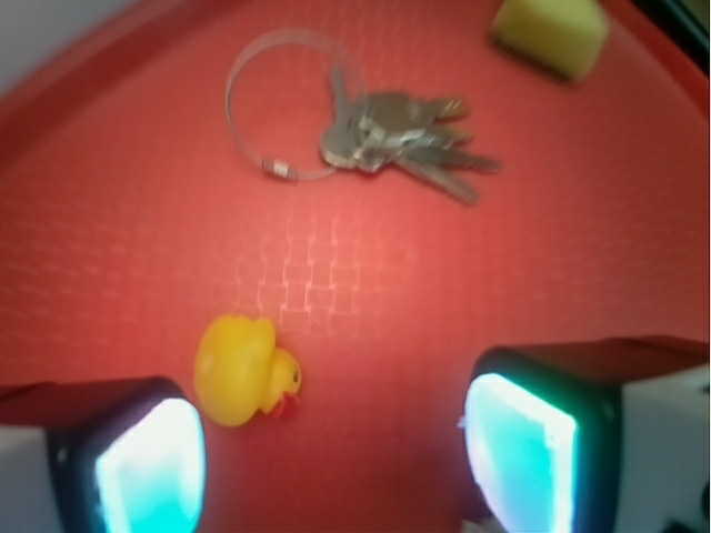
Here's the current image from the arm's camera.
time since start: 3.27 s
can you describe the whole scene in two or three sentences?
the camera looks down at a red surface with a woven-looking texture, with a yellow toy duck lying near the left gripper finger. farther up there's a bunch of silver keys on a thin wire loop, and a yellow block sits near the top right corner. the two gripper fingers at the bottom have bright bluish-green glowing pads.
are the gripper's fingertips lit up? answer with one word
yes
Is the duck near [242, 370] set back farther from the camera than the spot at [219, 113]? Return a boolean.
False
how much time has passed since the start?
3.27 s have passed since the start.
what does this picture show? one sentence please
a gripper's two glowing fingertips hover over a red textured surface with a small yellow rubber duck, a bunch of keys on a wire ring and a yellow block.
